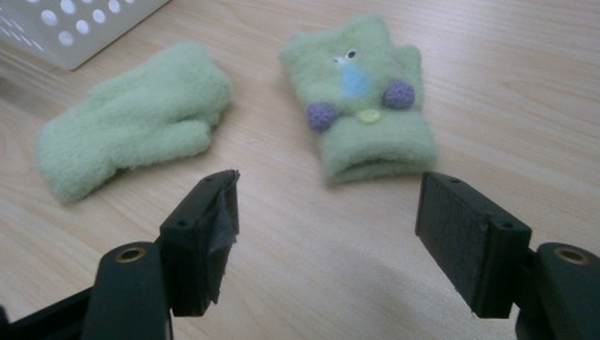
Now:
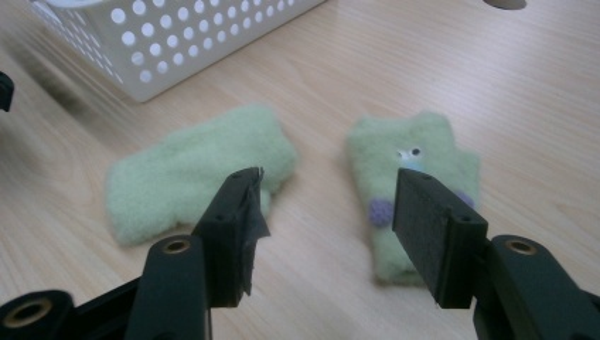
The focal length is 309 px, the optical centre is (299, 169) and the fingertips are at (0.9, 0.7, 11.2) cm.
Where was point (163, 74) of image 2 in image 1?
[87, 35]
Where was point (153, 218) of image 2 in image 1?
[88, 167]
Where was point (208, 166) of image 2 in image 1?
[138, 107]
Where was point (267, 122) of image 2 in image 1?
[195, 54]
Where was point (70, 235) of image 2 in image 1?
[10, 205]
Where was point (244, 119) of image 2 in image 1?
[171, 58]
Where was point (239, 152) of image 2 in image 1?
[169, 87]
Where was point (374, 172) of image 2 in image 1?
[309, 80]
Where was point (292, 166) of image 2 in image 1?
[226, 92]
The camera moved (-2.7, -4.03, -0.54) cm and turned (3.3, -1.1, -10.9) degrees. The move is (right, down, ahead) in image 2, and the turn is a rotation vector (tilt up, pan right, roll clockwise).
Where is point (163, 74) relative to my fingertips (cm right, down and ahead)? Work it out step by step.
Same point in image 1: (87, 35)
Lens distortion: small
Without the rotation = (87, 35) rotated by (-3.3, 1.1, 10.9) degrees = (127, 22)
Parallax in y = 22 - 74 = -52 px
Pixels from centre = 22 - 169 = -147 px
Depth = (focal length × move down - pixels from centre × move ahead) / parallax = (309 × (-4.03) - (-147) × (-0.54)) / (-52) = (-1245.27 - 79.38) / (-52) = -1324.65 / (-52) = 25.5 cm
Right of the camera ≈ -11.4 cm
Down from the camera ≈ -8.0 cm
Offset = (right, down, depth) - fingertips = (-11.4, -8.0, 25.5) - (0.9, 0.7, 11.2) = (-12.3, -8.7, 14.3) cm
If I closed now, would that point be between the fingertips? no
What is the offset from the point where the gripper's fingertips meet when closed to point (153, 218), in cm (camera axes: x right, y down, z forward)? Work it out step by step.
Same point in image 1: (88, 167)
Lens distortion: small
Without the rotation = (88, 167) rotated by (-3.3, 1.1, 10.9) degrees = (99, 146)
Parallax in y = 146 - 218 = -72 px
Pixels from centre = 146 - 169 = -23 px
Depth = (focal length × move down - pixels from centre × move ahead) / parallax = (309 × (-4.03) - (-23) × (-0.54)) / (-72) = (-1245.27 - 12.42) / (-72) = -1257.69 / (-72) = 17.5 cm
Right of the camera = (x - centre x) × depth / focal length = (153 - 299) × 17.5 / 309 = -8.3 cm
Down from the camera = (y - centre y) × depth / focal length = (218 - 169) × 17.5 / 309 = 2.8 cm
Offset = (right, down, depth) - fingertips = (-8.3, 2.8, 17.5) - (0.9, 0.7, 11.2) = (-9.2, 2.1, 6.3) cm
If I closed now, would that point be between the fingertips? no
